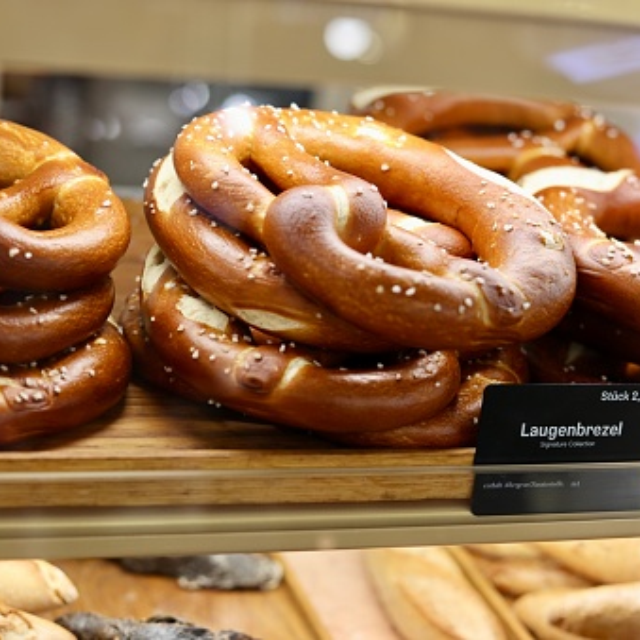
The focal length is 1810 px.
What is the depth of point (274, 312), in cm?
72.5
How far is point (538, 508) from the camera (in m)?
0.74
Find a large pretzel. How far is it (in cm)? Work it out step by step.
Location: (352, 235)
Opposite edges: (159, 167), (571, 295)
Apparent span = √((571 - 159)² + (295 - 167)²) = 431 px
Physical span ≈ 17.5 cm
Depth = focal length × physical span / apparent span = 1810 × 17.5 / 431 = 73.5 cm
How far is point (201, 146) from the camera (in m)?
0.75
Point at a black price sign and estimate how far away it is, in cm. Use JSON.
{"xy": [569, 448], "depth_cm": 73.7}
